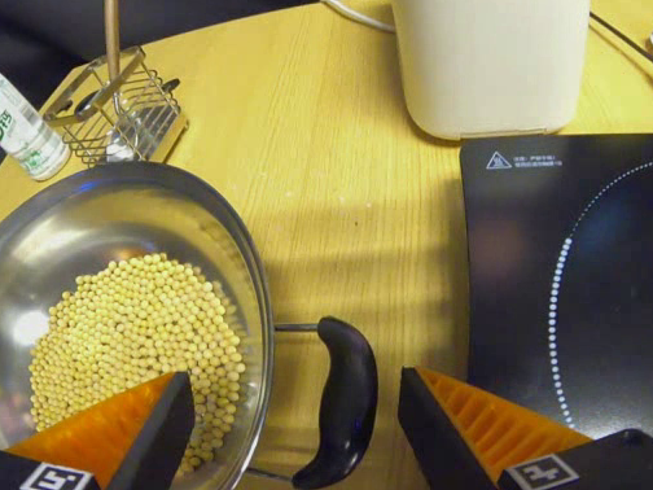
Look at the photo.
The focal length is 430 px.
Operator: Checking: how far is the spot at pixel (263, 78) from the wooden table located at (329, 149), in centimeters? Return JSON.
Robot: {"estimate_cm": 14.7}
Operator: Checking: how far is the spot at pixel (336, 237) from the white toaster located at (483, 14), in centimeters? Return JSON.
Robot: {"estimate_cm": 17.5}
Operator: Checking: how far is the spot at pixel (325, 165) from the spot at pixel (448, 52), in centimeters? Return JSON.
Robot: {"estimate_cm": 13.1}
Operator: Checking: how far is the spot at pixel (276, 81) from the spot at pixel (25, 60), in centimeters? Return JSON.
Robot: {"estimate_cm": 62.1}
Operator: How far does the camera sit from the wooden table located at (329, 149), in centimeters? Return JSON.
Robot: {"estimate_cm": 30.8}
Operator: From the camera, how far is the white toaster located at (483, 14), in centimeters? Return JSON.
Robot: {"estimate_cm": 17.5}
